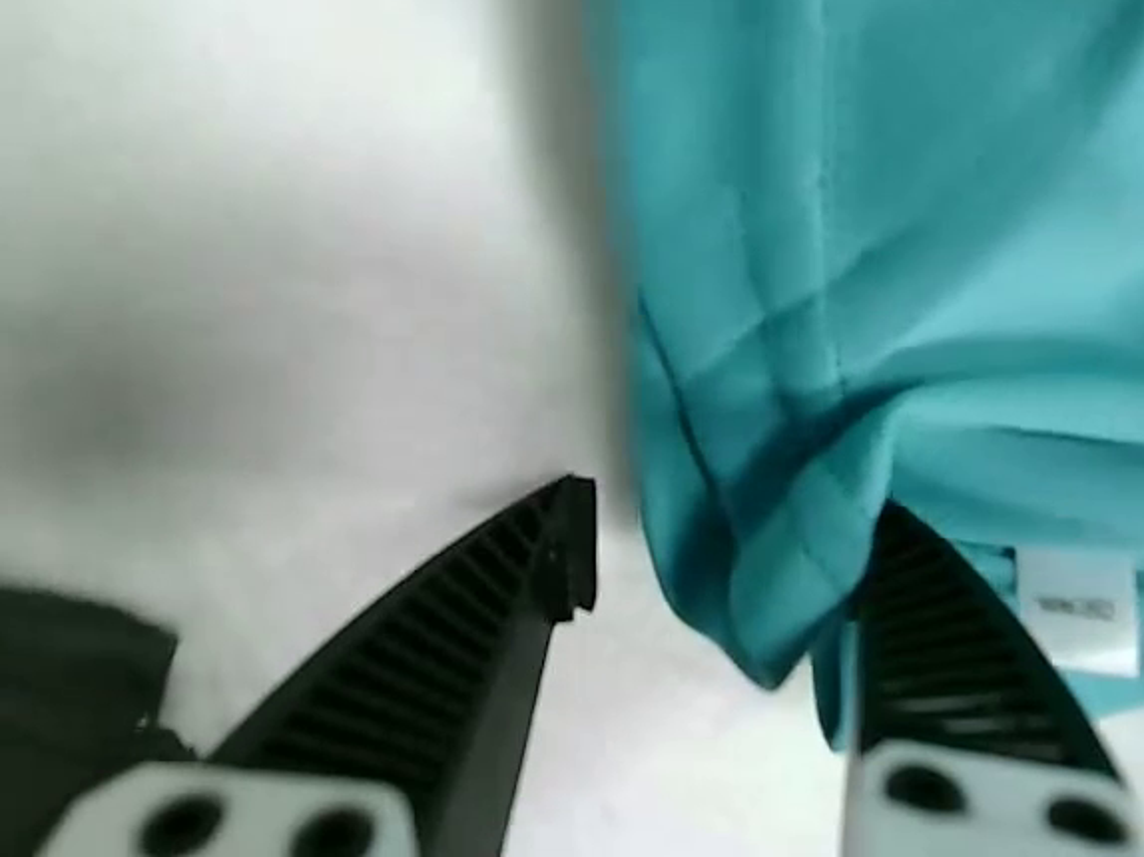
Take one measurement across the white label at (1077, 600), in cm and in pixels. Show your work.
Actual span ~ 1.8 cm
Edge pixels: (1077, 551), (1077, 670)
Apparent span = 670 - 551 = 119 px
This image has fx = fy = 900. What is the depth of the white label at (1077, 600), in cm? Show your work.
Distance = focal length * actual span / apparent span = 900 * 1.8 / 119 = 13.6 cm
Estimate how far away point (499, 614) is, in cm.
10.3
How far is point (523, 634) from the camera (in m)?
0.104
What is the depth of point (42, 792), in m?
0.110
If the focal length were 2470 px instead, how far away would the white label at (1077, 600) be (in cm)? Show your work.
Distance = focal length * actual span / apparent span = 2470 * 1.8 / 119 = 37.4 cm
